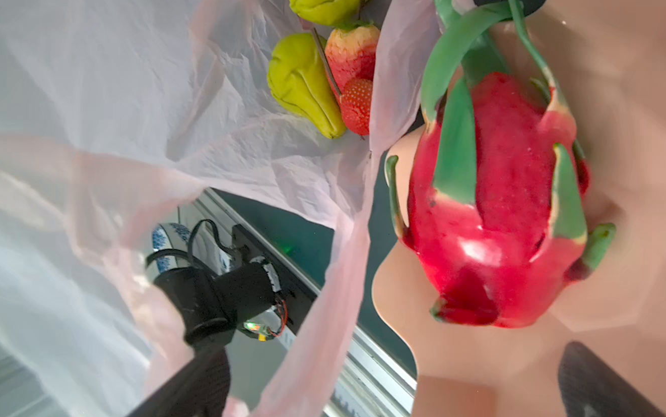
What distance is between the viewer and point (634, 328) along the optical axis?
17.4 centimetres

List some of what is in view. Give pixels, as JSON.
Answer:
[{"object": "translucent pale-pink plastic bag", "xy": [51, 77]}]

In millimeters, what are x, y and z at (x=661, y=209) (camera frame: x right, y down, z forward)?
(168, 1, 150)

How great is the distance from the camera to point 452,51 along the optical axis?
0.158 meters

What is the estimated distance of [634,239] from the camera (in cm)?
16.4

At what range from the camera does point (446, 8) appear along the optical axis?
0.168 m

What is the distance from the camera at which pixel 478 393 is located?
0.230 meters

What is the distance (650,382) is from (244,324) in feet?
1.546

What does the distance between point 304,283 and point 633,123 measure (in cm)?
37.4

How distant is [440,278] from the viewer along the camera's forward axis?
16.2cm

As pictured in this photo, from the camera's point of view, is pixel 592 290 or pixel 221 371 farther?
pixel 592 290

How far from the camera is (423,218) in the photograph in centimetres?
16.0

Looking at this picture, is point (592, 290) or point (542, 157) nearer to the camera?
point (542, 157)

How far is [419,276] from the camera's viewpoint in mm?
246

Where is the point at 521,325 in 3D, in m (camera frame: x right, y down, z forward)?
(0.094, 0.055, 0.162)

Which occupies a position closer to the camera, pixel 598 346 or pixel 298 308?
pixel 598 346

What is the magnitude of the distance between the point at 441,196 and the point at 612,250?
0.387 feet

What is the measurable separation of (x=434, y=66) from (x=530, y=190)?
0.250 ft
